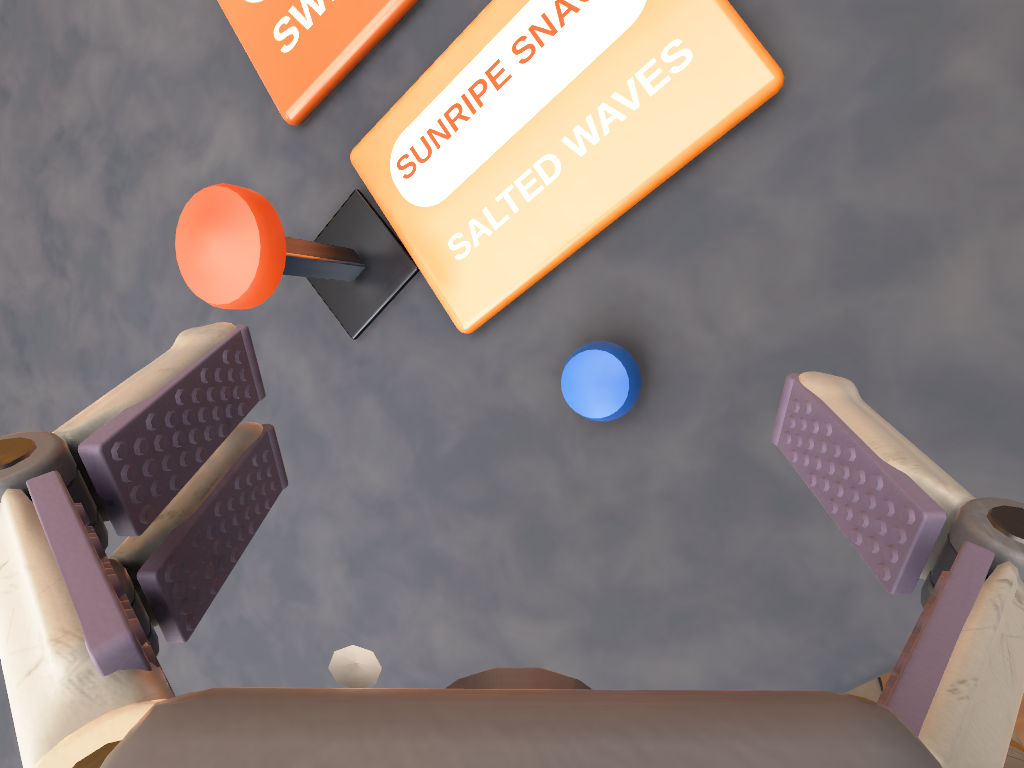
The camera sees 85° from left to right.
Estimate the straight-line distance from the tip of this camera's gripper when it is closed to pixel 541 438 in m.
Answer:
0.20

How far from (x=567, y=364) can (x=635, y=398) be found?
1.57 inches

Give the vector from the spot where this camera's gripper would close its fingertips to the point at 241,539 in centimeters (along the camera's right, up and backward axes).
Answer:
(-6.1, -2.8, 1.2)

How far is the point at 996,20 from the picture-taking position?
235 mm

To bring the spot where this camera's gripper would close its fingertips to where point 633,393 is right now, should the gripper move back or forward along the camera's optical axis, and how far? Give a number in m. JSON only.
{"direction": "forward", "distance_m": 0.155}

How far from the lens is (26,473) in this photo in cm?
7.5

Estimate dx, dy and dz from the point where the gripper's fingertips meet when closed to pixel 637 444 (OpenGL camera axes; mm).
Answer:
(68, -28, -179)

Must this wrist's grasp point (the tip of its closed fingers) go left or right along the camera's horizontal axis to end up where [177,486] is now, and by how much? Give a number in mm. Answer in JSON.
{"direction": "left", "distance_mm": 61}

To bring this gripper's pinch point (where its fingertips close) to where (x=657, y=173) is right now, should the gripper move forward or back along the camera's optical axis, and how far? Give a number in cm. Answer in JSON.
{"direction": "forward", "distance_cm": 14.7}

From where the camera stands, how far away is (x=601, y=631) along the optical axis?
33.1 centimetres

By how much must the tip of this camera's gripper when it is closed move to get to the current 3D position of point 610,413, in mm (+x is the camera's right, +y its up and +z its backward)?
(48, -10, -154)

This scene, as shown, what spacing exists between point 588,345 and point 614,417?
0.04 metres

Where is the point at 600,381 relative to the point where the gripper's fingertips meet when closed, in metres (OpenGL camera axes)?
(0.043, 0.007, -0.151)

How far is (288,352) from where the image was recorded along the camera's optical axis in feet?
1.31

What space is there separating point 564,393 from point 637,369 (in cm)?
4.0

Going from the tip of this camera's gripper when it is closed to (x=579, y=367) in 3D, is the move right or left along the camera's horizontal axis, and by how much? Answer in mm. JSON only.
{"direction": "right", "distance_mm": 33}

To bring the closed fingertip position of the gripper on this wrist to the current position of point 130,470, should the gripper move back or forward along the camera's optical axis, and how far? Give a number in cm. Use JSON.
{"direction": "back", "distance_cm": 4.6}

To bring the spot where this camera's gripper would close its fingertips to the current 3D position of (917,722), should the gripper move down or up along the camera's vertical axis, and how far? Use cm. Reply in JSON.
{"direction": "down", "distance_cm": 2.9}

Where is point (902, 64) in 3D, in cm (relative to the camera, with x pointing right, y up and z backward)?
(17.5, 14.3, -24.9)

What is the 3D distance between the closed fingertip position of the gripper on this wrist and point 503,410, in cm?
20.8
